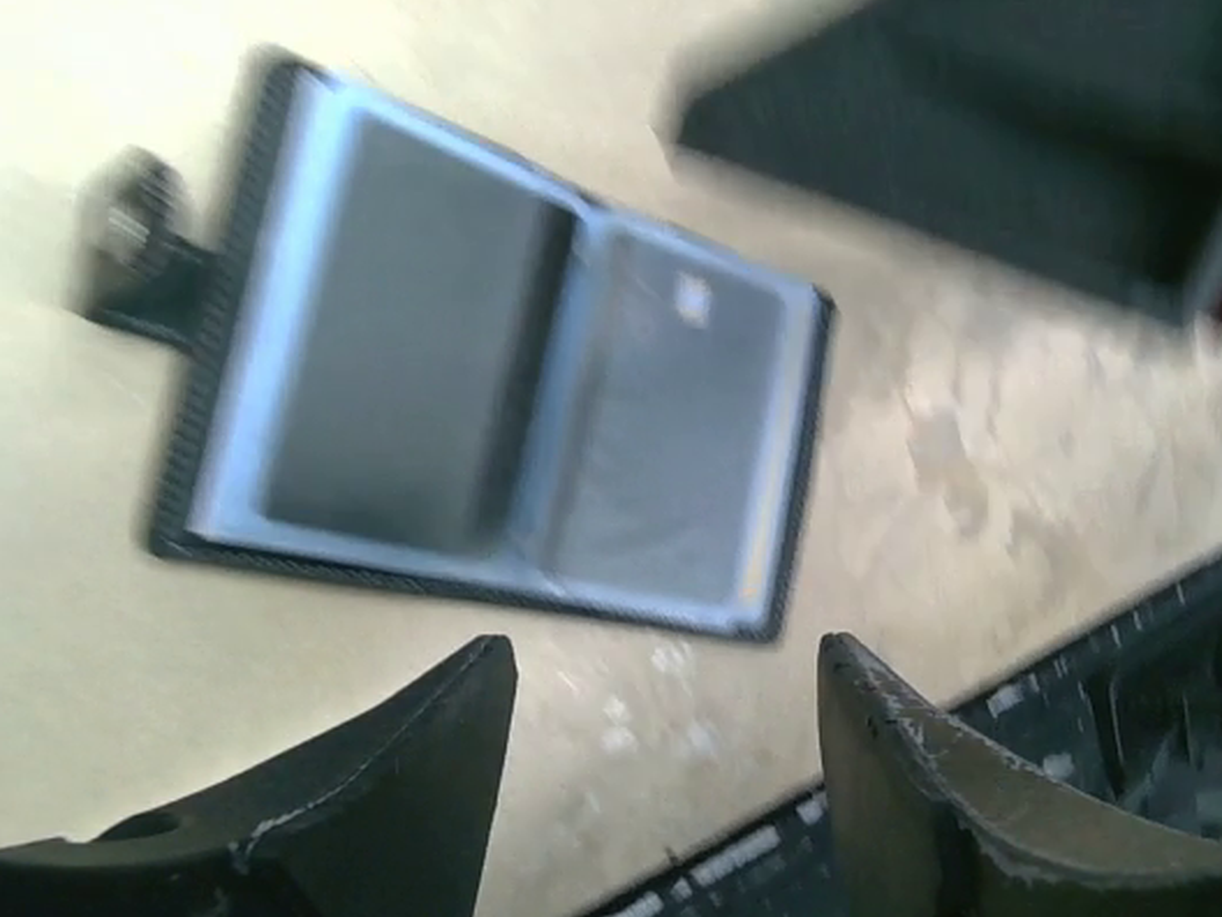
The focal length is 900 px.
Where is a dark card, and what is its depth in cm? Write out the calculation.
Location: (403, 323)
Opposite edges: (373, 537), (471, 163)
Span in pixels = sqrt((471 - 373)**2 + (537 - 163)**2) = 387 px
True span ~ 8.4 cm
Depth = focal length * true span / span in pixels = 900 * 8.4 / 387 = 19.5 cm
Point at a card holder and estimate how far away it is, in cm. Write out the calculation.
Location: (496, 367)
Opposite edges: (85, 286), (820, 391)
Span in pixels = sqrt((820 - 85)**2 + (391 - 286)**2) = 742 px
True span ~ 17.2 cm
Depth = focal length * true span / span in pixels = 900 * 17.2 / 742 = 20.9 cm
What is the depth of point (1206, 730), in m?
0.368
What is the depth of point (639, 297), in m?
0.221
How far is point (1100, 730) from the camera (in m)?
0.339
